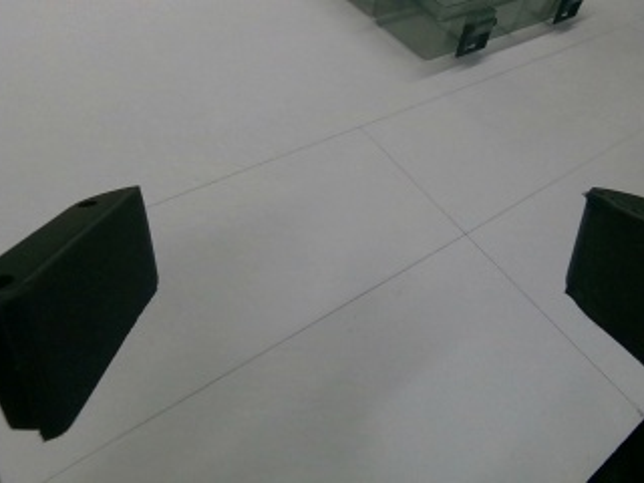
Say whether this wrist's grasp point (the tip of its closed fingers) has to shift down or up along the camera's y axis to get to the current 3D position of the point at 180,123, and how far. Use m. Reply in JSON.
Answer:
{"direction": "up", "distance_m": 0.063}

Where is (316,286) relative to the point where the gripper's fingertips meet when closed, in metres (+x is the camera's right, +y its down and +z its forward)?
(-0.009, 0.025, 0.091)

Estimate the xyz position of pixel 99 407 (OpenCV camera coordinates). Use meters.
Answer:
(-0.081, 0.061, 0.160)

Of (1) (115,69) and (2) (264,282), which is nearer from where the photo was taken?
(2) (264,282)

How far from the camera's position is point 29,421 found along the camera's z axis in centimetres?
6.2

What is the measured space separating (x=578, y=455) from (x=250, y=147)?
0.691 feet

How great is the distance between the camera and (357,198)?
23.2cm

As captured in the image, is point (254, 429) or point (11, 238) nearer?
point (254, 429)

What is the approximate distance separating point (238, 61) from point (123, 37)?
0.258 feet

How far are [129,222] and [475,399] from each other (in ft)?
0.495

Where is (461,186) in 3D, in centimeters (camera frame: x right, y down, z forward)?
(7.9, -3.1, 24.6)

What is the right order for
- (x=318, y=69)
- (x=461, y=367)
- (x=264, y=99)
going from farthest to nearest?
(x=318, y=69)
(x=264, y=99)
(x=461, y=367)

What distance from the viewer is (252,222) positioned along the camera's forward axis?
0.708 feet

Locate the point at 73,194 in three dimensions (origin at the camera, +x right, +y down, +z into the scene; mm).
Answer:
(-121, -23, 215)

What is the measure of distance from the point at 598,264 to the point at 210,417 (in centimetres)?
13.7

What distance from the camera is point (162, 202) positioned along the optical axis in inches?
8.55

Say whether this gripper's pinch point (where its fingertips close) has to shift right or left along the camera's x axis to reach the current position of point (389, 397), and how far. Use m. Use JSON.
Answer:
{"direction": "right", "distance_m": 0.020}

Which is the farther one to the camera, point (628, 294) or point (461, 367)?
point (461, 367)

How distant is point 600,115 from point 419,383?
24.8 cm

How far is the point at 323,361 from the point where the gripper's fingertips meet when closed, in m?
0.089

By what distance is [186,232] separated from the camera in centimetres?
20.9

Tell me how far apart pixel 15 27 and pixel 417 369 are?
12.77 inches

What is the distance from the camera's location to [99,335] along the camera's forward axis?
0.244ft

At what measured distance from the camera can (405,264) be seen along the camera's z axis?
0.211 metres

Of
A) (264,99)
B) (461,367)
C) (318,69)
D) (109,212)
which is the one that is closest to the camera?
(109,212)

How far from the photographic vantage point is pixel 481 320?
0.646 feet

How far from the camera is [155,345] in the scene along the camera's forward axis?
0.176 metres
